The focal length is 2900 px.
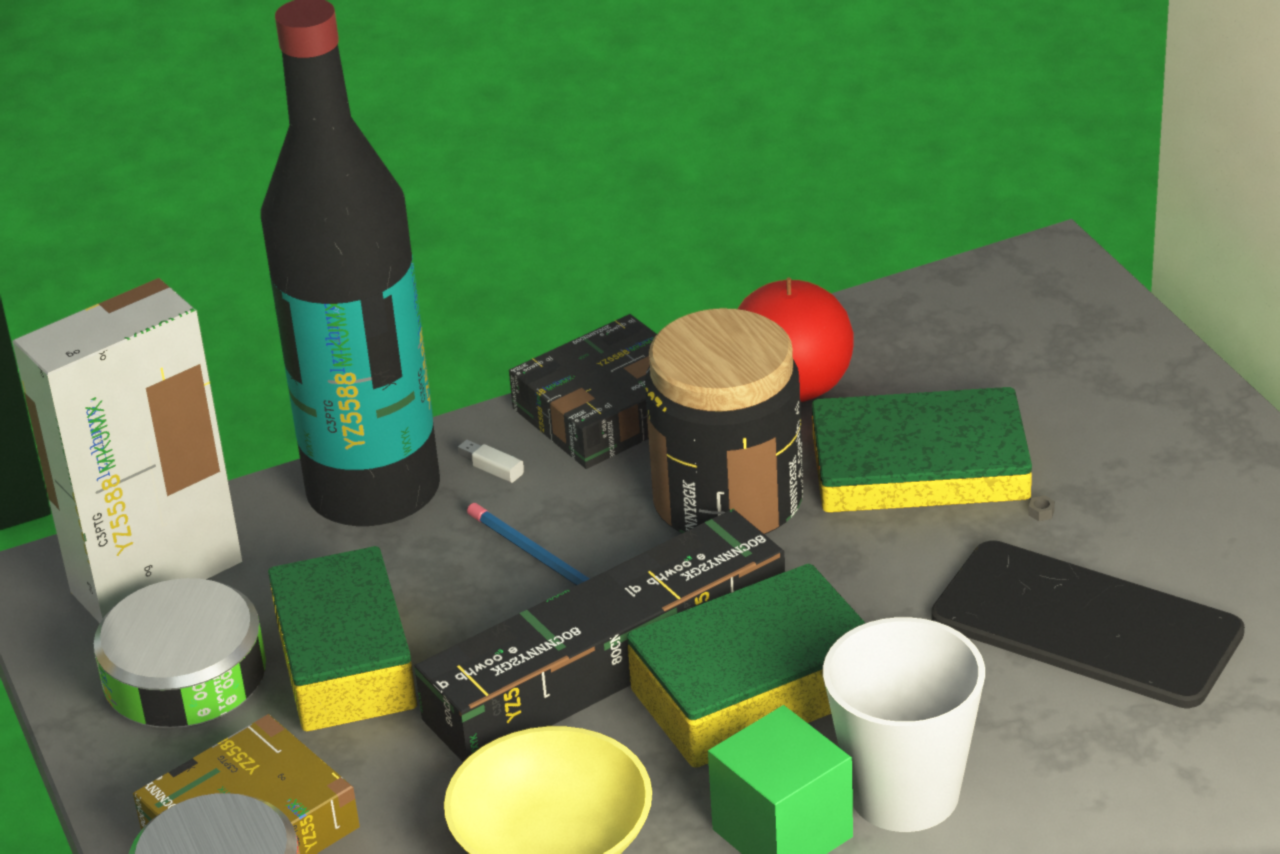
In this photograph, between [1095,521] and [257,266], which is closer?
[1095,521]

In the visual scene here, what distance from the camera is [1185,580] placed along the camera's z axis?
1524 millimetres

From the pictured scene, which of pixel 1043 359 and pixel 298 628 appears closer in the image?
pixel 298 628

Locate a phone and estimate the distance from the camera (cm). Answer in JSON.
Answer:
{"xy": [1090, 623], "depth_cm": 148.9}

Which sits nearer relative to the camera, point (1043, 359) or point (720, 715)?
point (720, 715)

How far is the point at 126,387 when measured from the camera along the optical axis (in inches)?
58.05

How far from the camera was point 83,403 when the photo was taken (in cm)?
146.3

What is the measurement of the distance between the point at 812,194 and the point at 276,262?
6.246ft

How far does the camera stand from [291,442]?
304.3cm

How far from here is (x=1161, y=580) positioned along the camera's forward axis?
1525 millimetres

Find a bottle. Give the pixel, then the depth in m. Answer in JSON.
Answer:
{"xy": [345, 295], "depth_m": 1.506}

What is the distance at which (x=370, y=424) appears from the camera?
1558 mm

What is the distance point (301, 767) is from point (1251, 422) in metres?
0.579

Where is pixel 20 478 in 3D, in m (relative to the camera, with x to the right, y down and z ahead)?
(-0.625, 0.052, 2.924)

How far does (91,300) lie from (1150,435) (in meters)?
1.890

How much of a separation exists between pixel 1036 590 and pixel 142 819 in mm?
473

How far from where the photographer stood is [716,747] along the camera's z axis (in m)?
1.368

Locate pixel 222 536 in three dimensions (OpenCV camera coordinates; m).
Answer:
(-0.225, 0.059, 1.563)

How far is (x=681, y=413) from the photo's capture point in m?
1.520
